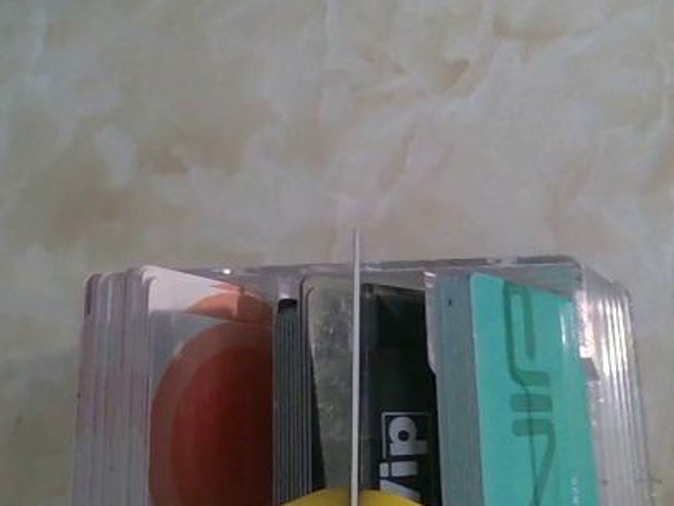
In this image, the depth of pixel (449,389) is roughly 13.6 cm.
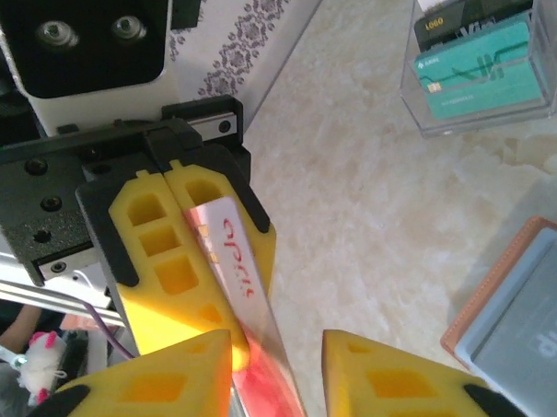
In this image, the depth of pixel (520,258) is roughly 22.4 cm.
